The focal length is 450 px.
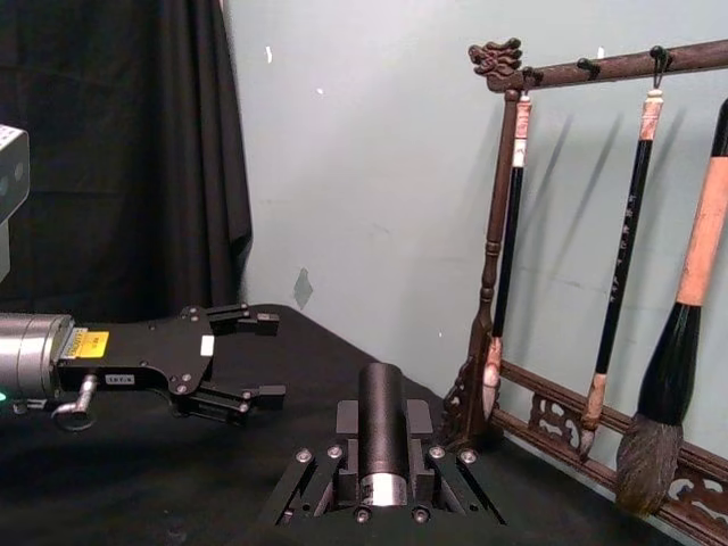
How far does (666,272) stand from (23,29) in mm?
974

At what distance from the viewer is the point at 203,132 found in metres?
0.92

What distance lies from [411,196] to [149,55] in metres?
0.66

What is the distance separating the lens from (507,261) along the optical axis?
0.35 m

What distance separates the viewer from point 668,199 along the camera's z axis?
1.047ft

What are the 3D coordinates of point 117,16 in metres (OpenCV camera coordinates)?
(-0.449, -0.474, 0.818)

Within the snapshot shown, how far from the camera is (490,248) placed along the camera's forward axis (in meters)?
0.37

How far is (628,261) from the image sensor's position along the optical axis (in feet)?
0.92

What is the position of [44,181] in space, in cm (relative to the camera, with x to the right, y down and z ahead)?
(-56.6, -16.5, 79.4)

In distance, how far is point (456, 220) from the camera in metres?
0.49

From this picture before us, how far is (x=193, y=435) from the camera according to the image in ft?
1.43

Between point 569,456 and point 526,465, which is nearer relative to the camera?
point 569,456

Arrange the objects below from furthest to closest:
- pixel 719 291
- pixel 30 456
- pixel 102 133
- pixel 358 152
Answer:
pixel 102 133 → pixel 358 152 → pixel 30 456 → pixel 719 291

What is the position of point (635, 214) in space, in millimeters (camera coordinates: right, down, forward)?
(168, -36, 273)

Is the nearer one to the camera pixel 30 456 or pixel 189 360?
pixel 189 360

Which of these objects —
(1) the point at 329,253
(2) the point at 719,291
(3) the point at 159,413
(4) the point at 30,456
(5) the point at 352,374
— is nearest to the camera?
(2) the point at 719,291

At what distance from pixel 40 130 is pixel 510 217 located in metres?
0.83

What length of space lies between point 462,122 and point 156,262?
0.74 metres

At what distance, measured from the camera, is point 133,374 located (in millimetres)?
302

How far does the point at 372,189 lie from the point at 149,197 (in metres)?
0.55

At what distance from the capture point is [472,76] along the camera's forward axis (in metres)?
0.46

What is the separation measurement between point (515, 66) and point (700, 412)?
0.29m

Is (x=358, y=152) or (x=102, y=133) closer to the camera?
(x=358, y=152)
